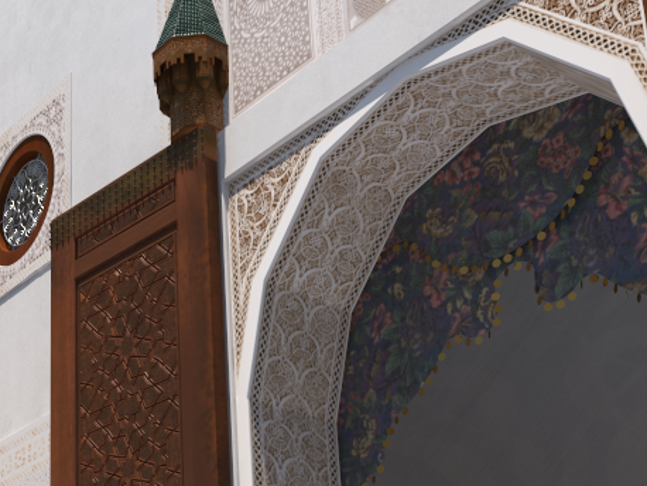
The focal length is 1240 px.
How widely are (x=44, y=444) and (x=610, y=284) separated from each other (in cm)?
254

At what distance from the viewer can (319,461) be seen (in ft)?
8.80

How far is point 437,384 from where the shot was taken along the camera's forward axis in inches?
213

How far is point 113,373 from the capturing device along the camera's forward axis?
2.86 meters

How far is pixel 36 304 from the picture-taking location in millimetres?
3423

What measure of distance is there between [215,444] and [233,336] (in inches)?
10.5

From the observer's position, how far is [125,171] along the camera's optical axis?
325cm

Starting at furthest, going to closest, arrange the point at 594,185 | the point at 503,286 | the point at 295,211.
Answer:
the point at 503,286, the point at 295,211, the point at 594,185

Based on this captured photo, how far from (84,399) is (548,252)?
114 cm

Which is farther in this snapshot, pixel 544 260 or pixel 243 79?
pixel 243 79

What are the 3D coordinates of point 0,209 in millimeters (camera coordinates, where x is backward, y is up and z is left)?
(-3776, 99, 972)

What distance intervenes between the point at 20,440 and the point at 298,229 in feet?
3.64

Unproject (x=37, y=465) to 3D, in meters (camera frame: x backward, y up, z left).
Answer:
(-3.17, -0.57, 0.75)

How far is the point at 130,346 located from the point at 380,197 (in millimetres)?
659

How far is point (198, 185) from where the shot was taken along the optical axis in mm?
2852

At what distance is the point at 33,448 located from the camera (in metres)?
3.21

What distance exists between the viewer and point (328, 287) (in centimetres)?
278

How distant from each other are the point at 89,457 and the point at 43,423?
438 mm

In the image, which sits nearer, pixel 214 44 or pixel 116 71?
pixel 214 44

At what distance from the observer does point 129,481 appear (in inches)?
106

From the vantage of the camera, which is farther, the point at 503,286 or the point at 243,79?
the point at 503,286

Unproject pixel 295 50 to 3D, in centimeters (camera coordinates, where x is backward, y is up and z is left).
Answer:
(-283, 41, 6)

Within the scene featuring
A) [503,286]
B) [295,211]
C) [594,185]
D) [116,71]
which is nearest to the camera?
[594,185]
